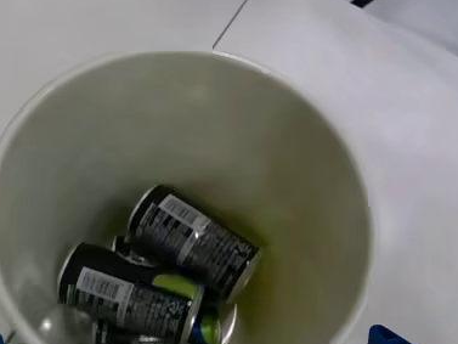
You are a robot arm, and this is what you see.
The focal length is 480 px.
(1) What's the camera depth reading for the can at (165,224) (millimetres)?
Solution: 383
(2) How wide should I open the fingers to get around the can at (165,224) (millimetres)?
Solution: 47
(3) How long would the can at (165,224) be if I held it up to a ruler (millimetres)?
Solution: 108
